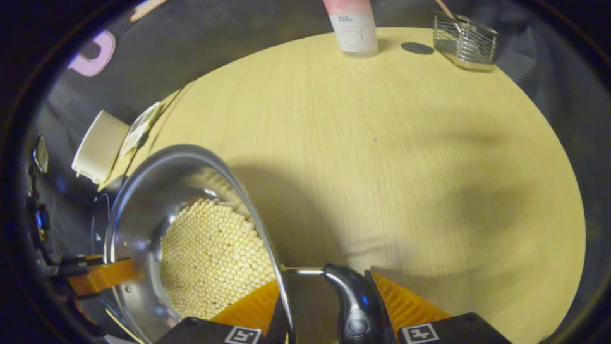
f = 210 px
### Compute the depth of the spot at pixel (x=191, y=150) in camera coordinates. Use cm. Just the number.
15.8

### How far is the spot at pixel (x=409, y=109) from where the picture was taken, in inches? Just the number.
7.5

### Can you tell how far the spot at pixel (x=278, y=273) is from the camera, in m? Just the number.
0.095

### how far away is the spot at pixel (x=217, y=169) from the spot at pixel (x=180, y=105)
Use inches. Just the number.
15.2

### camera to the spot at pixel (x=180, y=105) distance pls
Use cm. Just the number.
38.8

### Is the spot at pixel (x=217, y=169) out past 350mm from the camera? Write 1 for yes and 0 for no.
0

